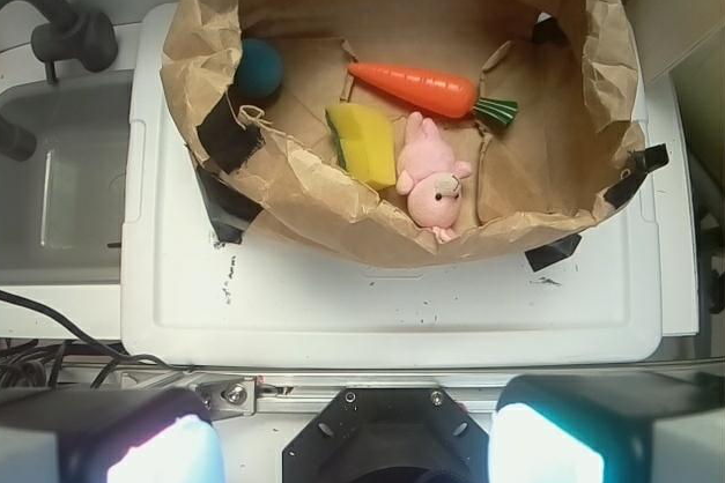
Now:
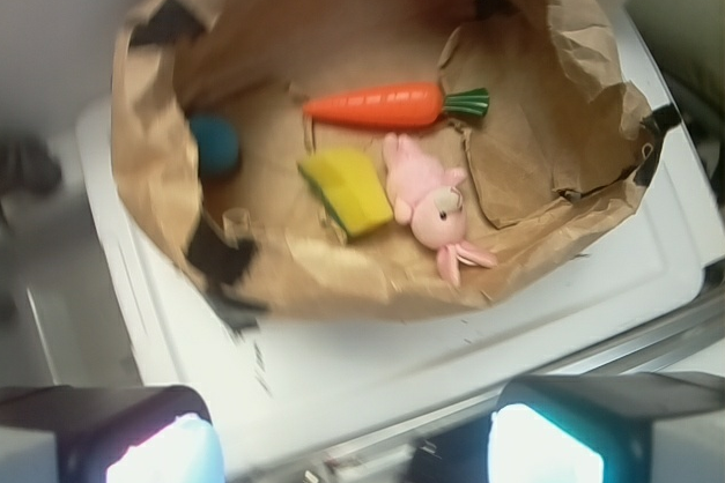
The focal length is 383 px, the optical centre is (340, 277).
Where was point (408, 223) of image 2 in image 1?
[406, 195]
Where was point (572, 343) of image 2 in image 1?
[516, 357]
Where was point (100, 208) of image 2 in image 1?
[140, 94]
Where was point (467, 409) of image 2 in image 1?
[399, 378]
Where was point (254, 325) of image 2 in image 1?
[239, 239]
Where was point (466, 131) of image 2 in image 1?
[487, 135]
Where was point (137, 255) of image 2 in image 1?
[157, 145]
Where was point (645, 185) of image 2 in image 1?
[614, 205]
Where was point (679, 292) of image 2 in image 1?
[632, 347]
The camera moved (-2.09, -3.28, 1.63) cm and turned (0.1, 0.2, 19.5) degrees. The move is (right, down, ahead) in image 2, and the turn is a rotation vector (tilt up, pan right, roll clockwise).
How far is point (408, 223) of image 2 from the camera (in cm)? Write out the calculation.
In image 1: (406, 195)
Lens distortion: small
Without the rotation = (406, 195) rotated by (-0.1, -0.2, -19.5) degrees = (374, 179)
Disparity in y = 179 − 223 = -44 px
Pixels from centre = 179 − 277 = -98 px
Depth = (focal length × move down − pixels from centre × move ahead) / disparity = (383 × (-3.28) − (-98) × 1.63) / (-44) = (-1256.24 − (-159.74)) / (-44) = -1096.5 / (-44) = 24.9 cm
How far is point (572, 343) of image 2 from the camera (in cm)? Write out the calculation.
In image 1: (516, 357)
Lens distortion: too large to triangulate
Depth ≈ 25.3 cm
